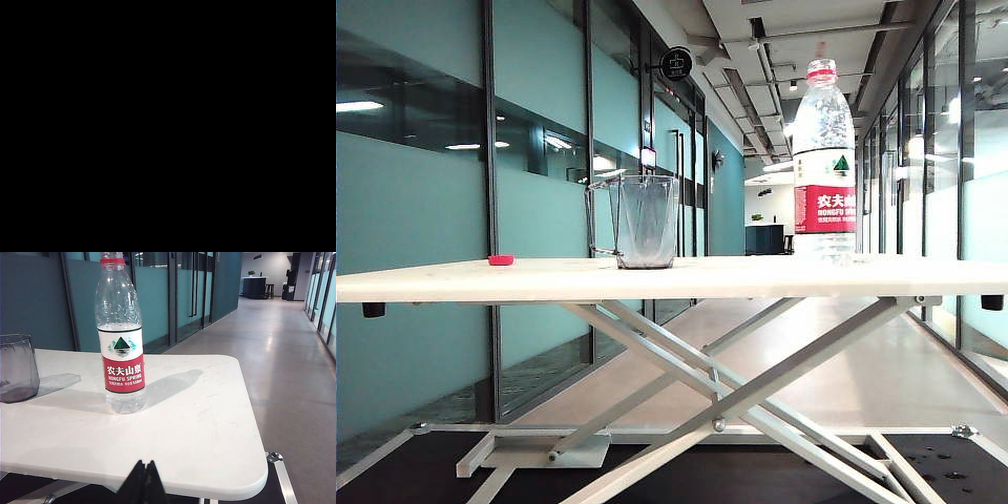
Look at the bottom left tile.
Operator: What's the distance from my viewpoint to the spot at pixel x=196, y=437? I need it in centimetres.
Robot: Looks like 31.2 centimetres.
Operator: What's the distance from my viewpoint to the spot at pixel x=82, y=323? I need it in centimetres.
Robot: Looks like 228.2 centimetres.
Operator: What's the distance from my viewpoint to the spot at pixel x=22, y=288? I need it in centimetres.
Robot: Looks like 168.3 centimetres.
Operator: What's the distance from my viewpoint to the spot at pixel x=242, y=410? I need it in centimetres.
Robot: Looks like 37.3 centimetres.
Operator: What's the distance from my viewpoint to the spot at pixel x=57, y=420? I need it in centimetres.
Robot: Looks like 35.4 centimetres.
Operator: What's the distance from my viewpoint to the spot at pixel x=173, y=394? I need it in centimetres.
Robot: Looks like 43.0 centimetres.
